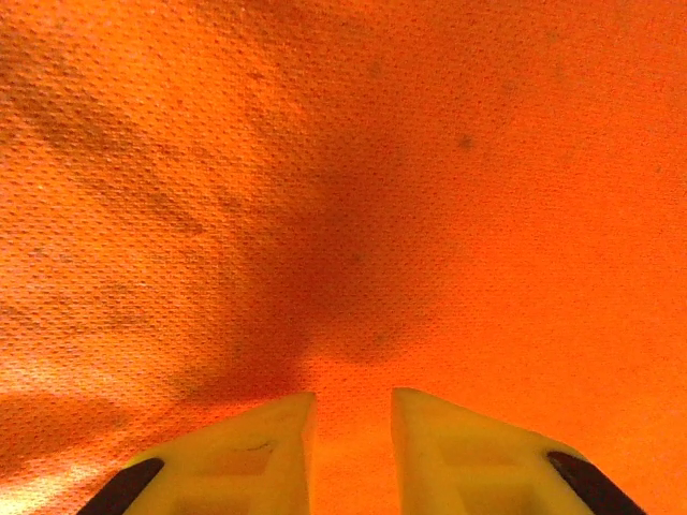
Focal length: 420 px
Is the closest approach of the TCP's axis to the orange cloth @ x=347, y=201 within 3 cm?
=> no
